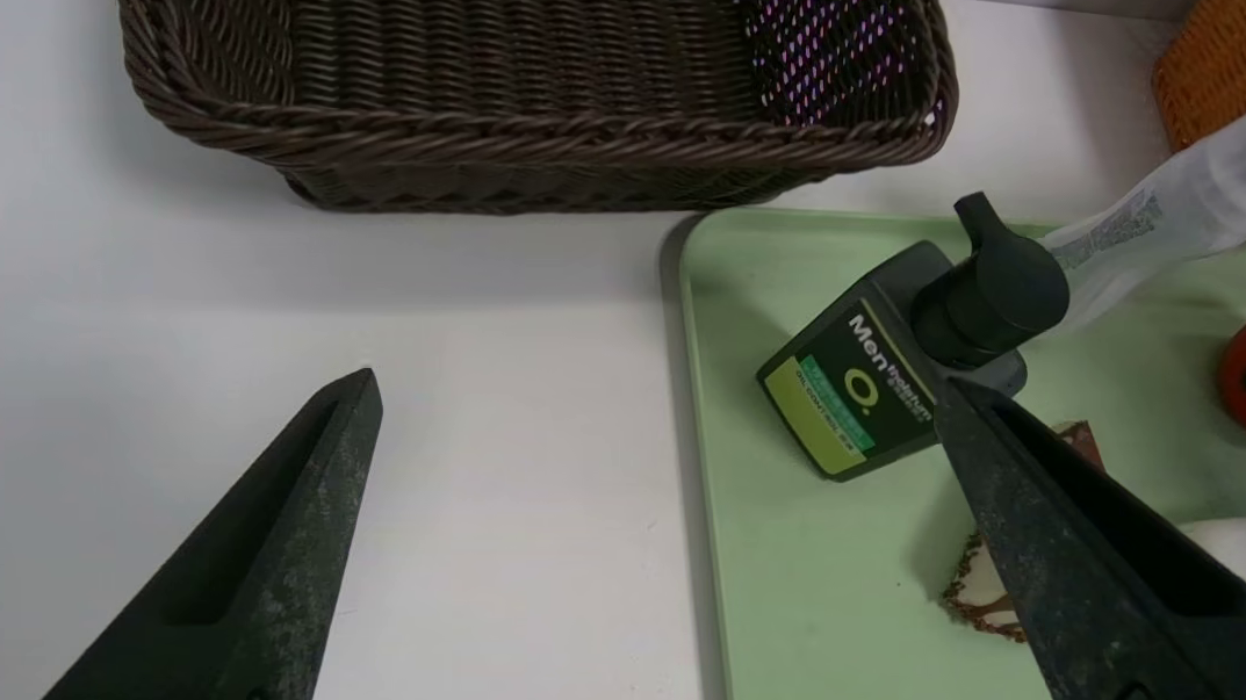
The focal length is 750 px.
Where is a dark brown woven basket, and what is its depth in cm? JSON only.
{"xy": [505, 124], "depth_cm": 25.0}
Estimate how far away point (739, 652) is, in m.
0.307
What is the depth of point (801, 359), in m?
0.305
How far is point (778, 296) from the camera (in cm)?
36.3
